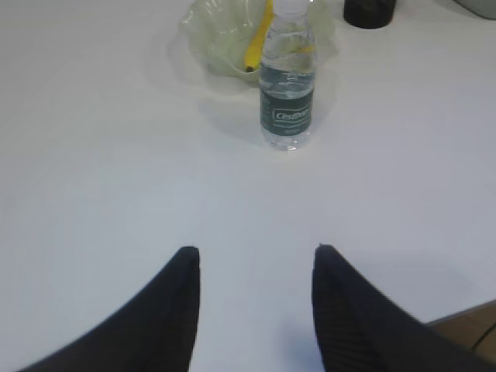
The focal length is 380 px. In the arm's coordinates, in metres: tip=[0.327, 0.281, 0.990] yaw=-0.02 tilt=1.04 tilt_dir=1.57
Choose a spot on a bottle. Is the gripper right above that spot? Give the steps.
Bottle: pixel (287, 86)
Spot straight below the gripper: below the picture
Error right in the picture ≈ 0.032 m
Error up in the picture ≈ 0.255 m
Picture right, in the arm's axes = (cos(yaw), sin(yaw)) = (cos(-0.02), sin(-0.02)) = (1.000, -0.020)
Picture up, in the arm's axes = (-sin(yaw), cos(yaw)) = (0.020, 1.000)
Move = error right × picture right + error up × picture up = 0.032 × (1.000, -0.020) + 0.255 × (0.020, 1.000) = (0.037, 0.254) m
Target = tip + move = (0.327, 0.281) + (0.037, 0.254) = (0.364, 0.535) m
Length of the move = √(0.037² + 0.254²) = 0.257 m
Lined up (within 0.02 m)? 0.257 ≥ 0.02, so no
